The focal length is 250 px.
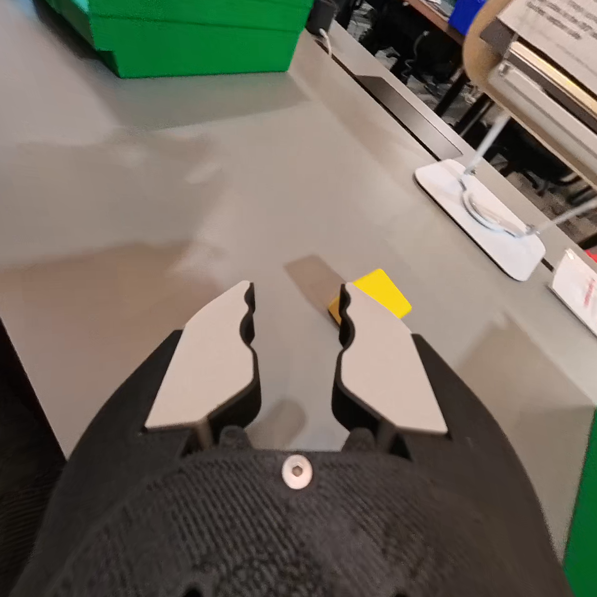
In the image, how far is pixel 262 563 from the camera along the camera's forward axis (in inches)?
1.56

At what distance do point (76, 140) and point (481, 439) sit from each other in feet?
1.08

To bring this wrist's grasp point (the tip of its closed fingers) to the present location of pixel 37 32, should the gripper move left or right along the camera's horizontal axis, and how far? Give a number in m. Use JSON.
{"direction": "left", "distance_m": 0.269}

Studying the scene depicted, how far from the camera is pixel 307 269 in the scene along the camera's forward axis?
23.6 cm

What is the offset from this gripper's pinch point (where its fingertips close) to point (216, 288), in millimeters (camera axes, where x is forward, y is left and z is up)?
(50, 64, 1)

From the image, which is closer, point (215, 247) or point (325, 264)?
point (215, 247)

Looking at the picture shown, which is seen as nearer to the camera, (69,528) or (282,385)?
(69,528)

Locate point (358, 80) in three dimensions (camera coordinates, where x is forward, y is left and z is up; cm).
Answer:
(50.4, -12.2, 43.8)

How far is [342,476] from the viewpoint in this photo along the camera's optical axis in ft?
0.16

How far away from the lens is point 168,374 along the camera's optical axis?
0.247 feet

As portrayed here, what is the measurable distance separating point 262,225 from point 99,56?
26.6cm

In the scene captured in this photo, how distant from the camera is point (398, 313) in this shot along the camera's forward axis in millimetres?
191

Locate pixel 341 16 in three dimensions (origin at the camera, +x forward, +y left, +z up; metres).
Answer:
(1.817, -0.315, 2.045)

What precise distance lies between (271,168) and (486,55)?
26.9 centimetres

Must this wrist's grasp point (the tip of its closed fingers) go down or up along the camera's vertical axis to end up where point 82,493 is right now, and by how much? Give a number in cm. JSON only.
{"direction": "down", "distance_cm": 4.6}

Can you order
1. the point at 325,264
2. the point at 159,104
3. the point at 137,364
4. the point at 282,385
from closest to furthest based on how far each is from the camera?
1. the point at 137,364
2. the point at 282,385
3. the point at 325,264
4. the point at 159,104

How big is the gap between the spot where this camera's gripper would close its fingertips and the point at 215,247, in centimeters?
10.4

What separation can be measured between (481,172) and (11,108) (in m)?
0.67

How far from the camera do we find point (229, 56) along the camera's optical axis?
324 mm

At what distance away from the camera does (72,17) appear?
0.760ft

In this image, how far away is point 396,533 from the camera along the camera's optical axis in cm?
4.3

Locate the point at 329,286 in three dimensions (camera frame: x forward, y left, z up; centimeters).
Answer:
(23.6, -2.9, 1.2)

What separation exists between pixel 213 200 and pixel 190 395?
21.0 centimetres

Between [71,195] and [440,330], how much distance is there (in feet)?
1.13

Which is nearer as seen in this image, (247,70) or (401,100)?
(247,70)

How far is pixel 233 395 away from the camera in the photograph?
0.07m

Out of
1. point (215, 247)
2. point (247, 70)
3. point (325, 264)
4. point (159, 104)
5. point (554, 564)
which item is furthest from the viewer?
point (247, 70)
